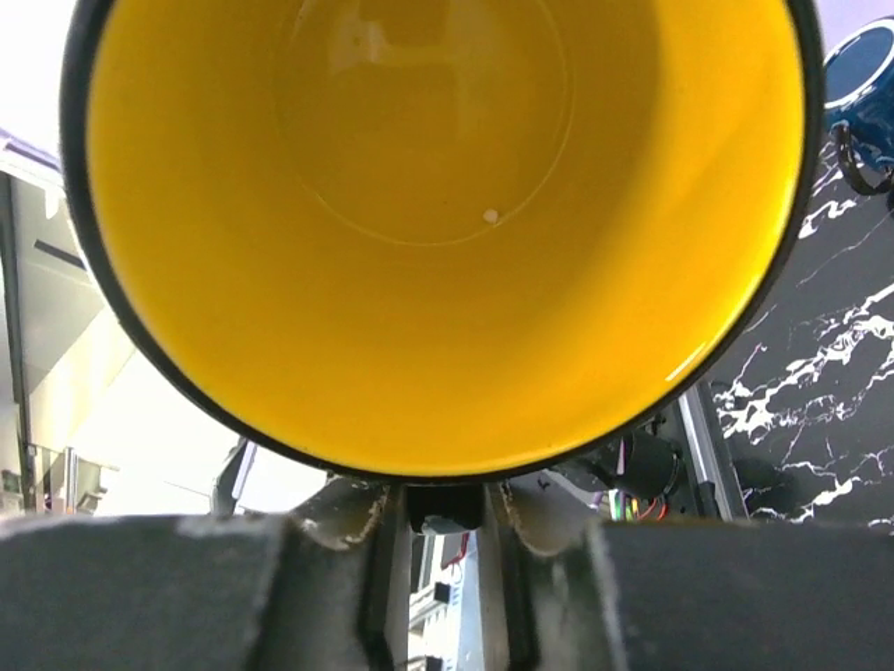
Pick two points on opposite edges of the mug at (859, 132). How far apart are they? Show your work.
True size ≈ 12.2 cm
Edges: (859, 31), (859, 192)
Size in the image = 192 − 31 = 161 px
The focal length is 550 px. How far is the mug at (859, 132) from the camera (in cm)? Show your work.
Distance = focal length × true size / size in the image = 550 × 12.2 / 161 = 41.7 cm
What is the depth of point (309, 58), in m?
0.108
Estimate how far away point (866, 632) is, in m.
0.030
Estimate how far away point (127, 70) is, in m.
0.068
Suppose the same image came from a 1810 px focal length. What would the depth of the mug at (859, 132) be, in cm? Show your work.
Distance = focal length × true size / size in the image = 1810 × 12.2 / 161 = 137.2 cm
